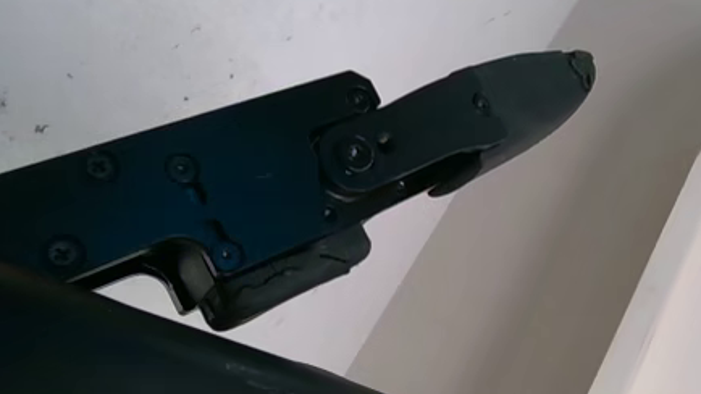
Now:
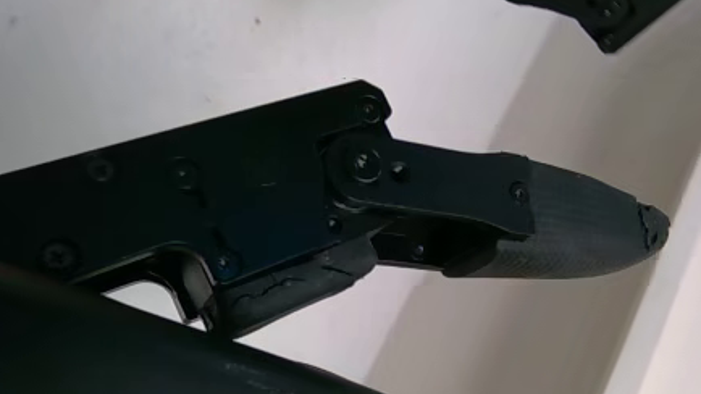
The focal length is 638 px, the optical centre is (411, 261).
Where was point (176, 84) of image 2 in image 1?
[173, 14]
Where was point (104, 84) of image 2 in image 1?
out of view
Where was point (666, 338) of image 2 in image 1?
[655, 352]
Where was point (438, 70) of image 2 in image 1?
[432, 64]
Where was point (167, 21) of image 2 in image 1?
out of view
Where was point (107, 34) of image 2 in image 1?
out of view
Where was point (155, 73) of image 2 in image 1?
out of view
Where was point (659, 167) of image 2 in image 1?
[652, 186]
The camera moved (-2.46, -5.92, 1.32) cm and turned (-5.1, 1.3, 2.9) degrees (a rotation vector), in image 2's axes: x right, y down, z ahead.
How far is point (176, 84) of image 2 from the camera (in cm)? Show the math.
Match in image 1: (173, 14)
Lens distortion: small
With the camera's turn undone = (173, 14) rotated by (5.1, -1.3, -2.9) degrees = (132, -43)
Disparity in y = -43 - 84 = -127 px
Pixels from centre = -43 - 261 = -304 px
Depth = (focal length * move down - pixels from centre * move ahead) / disparity = (638 * (-5.92) - (-304) * 1.32) / (-127) = (-3776.96 - (-401.28)) / (-127) = -3375.68 / (-127) = 26.6 cm
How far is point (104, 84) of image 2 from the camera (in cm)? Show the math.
Match in image 1: out of view, so can't triangulate
Estimated depth ≈ 23.2 cm
